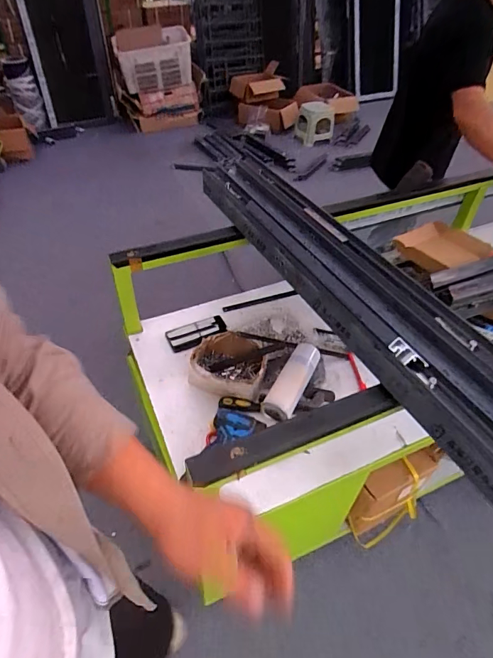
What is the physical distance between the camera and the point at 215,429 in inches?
35.03

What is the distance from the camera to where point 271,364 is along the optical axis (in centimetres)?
101.7

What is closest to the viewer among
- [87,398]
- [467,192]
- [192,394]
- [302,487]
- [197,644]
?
[87,398]

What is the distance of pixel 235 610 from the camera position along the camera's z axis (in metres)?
1.233

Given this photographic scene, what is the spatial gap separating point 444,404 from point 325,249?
43.0cm

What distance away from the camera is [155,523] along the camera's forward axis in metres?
0.352

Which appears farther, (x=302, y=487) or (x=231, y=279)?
(x=231, y=279)

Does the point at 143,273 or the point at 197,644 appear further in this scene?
the point at 143,273

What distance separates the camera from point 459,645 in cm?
123.4

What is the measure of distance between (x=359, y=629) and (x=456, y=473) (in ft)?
1.837

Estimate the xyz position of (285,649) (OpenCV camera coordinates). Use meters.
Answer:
(0.106, 0.894, 1.172)

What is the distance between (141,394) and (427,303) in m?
0.665

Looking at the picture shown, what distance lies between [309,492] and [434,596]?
83.4 centimetres

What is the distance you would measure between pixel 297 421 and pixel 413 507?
33.11 inches

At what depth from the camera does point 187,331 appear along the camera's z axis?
3.631 feet

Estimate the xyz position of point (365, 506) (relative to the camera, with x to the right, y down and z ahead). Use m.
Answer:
(0.304, 0.454, 1.074)

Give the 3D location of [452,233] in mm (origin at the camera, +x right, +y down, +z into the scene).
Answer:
(639, -300, 1280)

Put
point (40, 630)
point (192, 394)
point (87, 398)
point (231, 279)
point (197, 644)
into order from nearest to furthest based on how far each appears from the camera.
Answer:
point (40, 630) < point (87, 398) < point (192, 394) < point (197, 644) < point (231, 279)

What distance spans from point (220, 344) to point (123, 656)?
2.069 ft

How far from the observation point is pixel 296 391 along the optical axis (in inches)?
35.45

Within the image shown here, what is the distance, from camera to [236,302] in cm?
122.5

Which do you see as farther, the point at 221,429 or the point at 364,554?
the point at 364,554

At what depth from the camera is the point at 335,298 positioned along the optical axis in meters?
0.787
